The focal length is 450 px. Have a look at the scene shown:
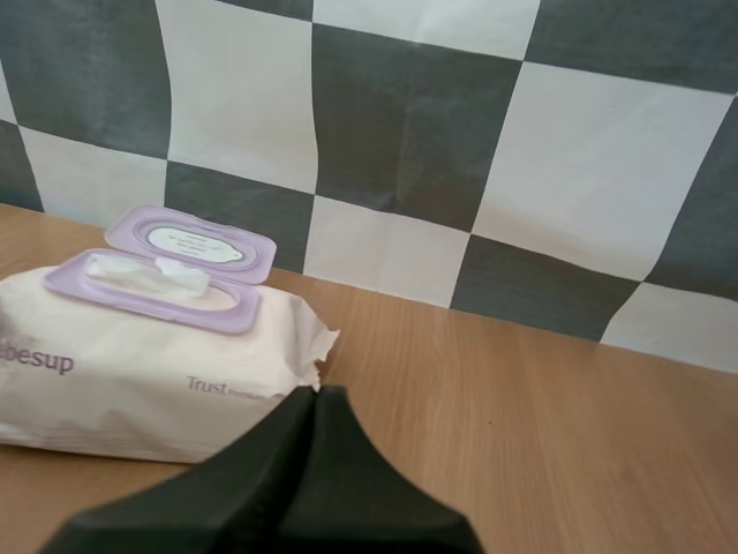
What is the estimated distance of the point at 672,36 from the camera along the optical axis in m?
0.307

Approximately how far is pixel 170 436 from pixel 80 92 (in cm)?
36.5

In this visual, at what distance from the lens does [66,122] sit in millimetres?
442

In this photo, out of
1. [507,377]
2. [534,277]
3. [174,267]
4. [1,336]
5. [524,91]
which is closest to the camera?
[1,336]

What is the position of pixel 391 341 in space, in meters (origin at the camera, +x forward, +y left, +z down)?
(0.394, -0.017, 0.052)

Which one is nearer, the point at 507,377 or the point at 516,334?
the point at 507,377

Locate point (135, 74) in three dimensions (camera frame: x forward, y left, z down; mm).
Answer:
(411, 219, -192)

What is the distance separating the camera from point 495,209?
0.396m

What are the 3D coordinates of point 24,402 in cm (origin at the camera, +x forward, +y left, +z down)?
(22.8, 17.9, 6.2)

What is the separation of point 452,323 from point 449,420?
0.130 metres

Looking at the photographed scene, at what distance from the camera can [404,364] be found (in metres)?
0.370

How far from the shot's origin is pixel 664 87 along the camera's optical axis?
1.063 feet

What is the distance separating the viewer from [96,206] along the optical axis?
479 millimetres

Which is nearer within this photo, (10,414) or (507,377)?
(10,414)

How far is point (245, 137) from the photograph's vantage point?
423mm

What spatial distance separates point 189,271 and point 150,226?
64 mm

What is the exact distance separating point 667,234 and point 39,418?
0.463 metres

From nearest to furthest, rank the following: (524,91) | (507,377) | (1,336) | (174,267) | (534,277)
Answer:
(1,336), (174,267), (524,91), (507,377), (534,277)

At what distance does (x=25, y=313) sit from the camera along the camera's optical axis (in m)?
0.226

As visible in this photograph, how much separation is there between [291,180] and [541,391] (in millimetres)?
298

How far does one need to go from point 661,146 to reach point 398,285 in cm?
25.5

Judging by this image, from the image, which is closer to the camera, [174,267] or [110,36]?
[174,267]

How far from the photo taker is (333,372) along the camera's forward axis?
34.6cm
